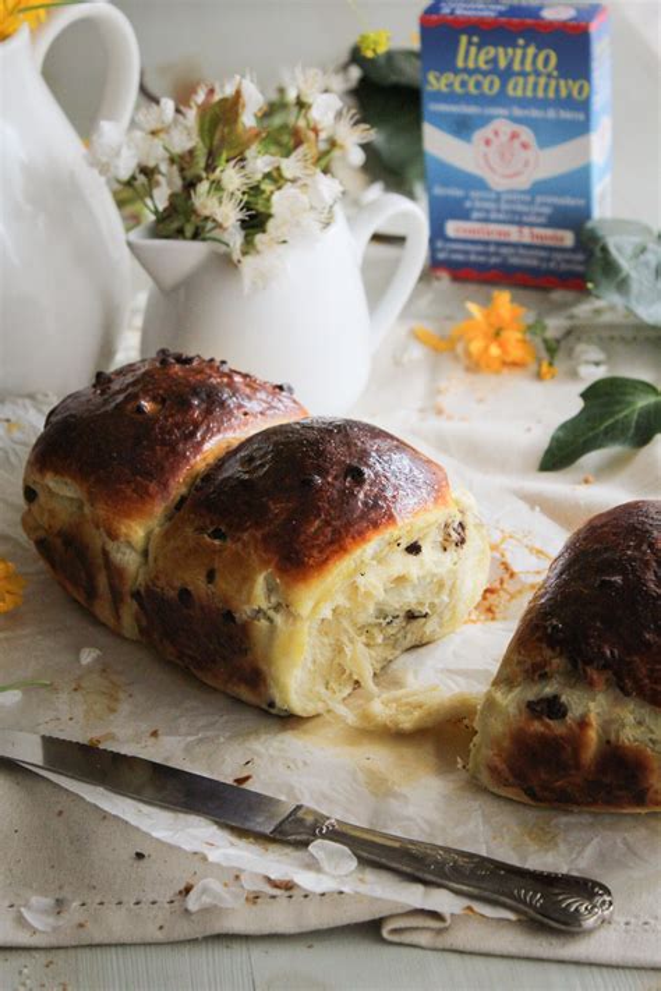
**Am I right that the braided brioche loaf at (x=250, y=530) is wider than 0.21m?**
nope

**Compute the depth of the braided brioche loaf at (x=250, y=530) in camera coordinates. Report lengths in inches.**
26.9in

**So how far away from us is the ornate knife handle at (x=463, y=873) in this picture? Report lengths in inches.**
24.3in

